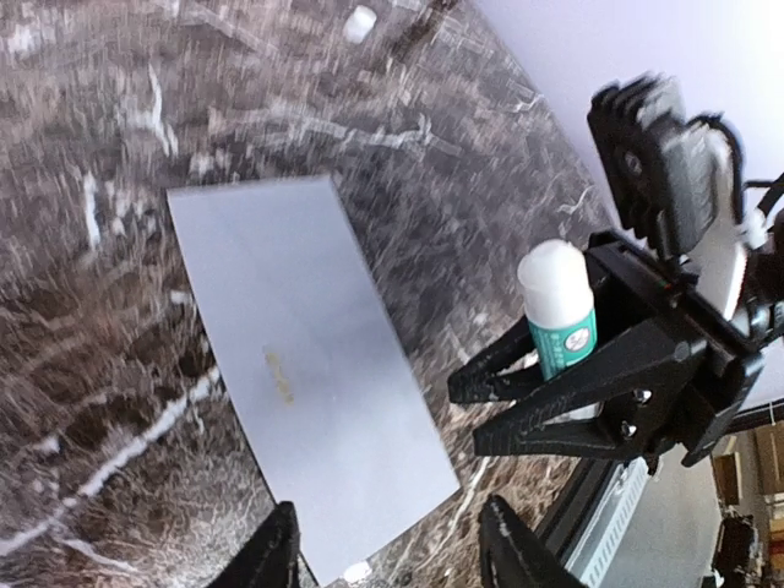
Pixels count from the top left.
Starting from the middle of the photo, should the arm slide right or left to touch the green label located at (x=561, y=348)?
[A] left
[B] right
B
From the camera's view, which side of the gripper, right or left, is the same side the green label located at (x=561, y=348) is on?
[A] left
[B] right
B
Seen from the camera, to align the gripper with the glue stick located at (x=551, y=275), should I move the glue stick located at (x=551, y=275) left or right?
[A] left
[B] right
A
